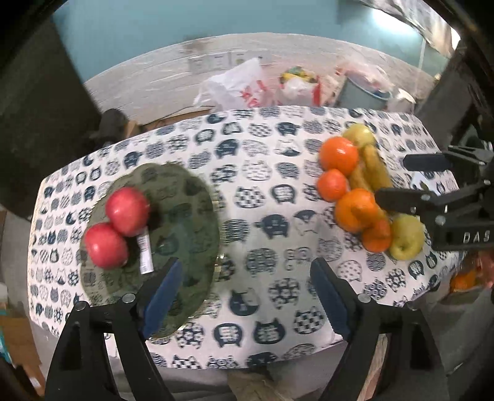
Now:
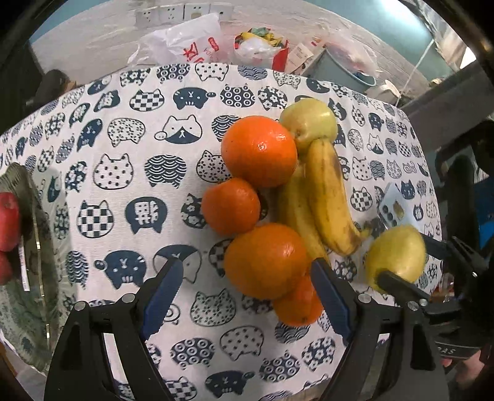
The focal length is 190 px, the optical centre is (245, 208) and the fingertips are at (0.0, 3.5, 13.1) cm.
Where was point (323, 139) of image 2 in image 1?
[369, 144]
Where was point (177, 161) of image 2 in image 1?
[292, 165]
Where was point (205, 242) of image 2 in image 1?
[319, 208]
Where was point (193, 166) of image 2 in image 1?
[302, 168]
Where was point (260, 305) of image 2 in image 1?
[354, 246]
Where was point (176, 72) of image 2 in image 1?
[272, 112]
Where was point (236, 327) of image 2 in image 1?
[344, 261]
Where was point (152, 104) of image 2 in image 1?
[264, 132]
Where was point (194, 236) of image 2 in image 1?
[313, 205]
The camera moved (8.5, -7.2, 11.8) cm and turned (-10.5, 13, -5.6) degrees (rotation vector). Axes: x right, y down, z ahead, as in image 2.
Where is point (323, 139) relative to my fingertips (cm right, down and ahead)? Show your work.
Same point in image 1: (369, 144)
Lens distortion: too large to triangulate
Depth ≈ 14.2 cm
Right of the camera ≈ 6.5 cm
Down from the camera ≈ -5.8 cm
From the fingertips = (right, down, depth) − fingertips = (6.5, -5.8, 14.2) − (0.0, 3.5, 13.1) = (6.5, -9.3, 1.1) cm
Would closing now pinch that exact spot? no
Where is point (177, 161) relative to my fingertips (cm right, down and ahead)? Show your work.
Same point in image 1: (292, 165)
Lens distortion: too large to triangulate
Depth ≈ 16.9 cm
Right of the camera ≈ -6.6 cm
Down from the camera ≈ -4.5 cm
From the fingertips = (right, down, depth) − fingertips = (-6.6, -4.5, 16.9) − (0.0, 3.5, 13.1) = (-6.6, -8.0, 3.8) cm
Would closing now pinch that exact spot? no
